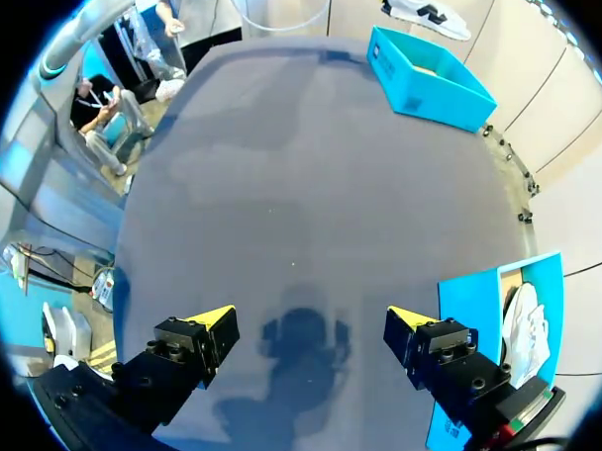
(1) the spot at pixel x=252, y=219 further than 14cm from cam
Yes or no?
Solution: yes
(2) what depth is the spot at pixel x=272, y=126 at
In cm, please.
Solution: 41cm
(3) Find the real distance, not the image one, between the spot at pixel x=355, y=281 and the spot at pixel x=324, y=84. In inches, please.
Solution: 20in
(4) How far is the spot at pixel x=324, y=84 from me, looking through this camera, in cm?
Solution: 47cm
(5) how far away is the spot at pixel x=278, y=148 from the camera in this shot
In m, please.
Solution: 0.39m
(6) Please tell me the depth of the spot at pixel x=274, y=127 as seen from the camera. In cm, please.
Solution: 41cm
